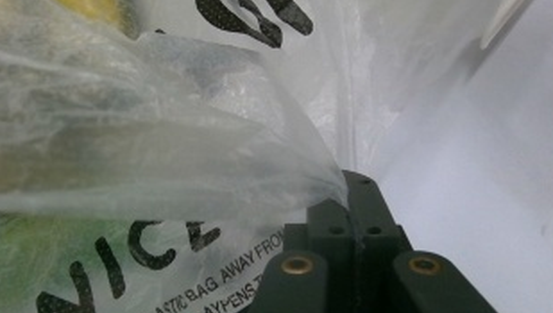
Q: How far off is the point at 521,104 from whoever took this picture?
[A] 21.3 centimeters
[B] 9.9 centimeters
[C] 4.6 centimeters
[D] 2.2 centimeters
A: [A] 21.3 centimeters
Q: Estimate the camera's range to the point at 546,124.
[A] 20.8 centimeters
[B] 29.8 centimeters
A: [A] 20.8 centimeters
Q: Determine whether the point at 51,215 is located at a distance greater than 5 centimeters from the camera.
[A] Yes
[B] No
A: [A] Yes
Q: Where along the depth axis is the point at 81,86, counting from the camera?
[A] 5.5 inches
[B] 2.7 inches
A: [A] 5.5 inches
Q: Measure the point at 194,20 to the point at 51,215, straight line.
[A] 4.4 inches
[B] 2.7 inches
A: [A] 4.4 inches
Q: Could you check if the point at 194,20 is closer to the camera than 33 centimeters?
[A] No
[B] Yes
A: [B] Yes
